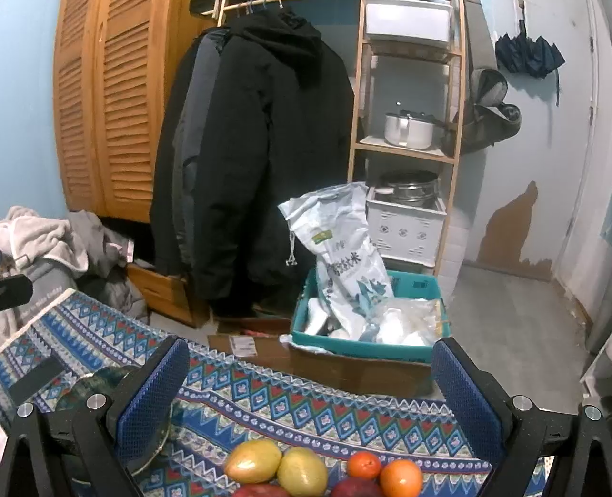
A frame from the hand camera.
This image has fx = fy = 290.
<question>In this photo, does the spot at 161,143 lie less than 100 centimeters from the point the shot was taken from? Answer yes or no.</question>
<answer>Yes.</answer>
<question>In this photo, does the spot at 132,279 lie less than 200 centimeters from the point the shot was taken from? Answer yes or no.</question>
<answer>Yes.</answer>
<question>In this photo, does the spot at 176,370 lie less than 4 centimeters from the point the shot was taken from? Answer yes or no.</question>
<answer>No.</answer>
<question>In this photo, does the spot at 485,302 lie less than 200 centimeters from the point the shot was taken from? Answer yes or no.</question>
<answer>Yes.</answer>
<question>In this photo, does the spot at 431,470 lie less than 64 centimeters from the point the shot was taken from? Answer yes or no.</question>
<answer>Yes.</answer>
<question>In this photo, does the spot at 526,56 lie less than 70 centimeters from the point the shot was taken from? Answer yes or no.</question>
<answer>No.</answer>
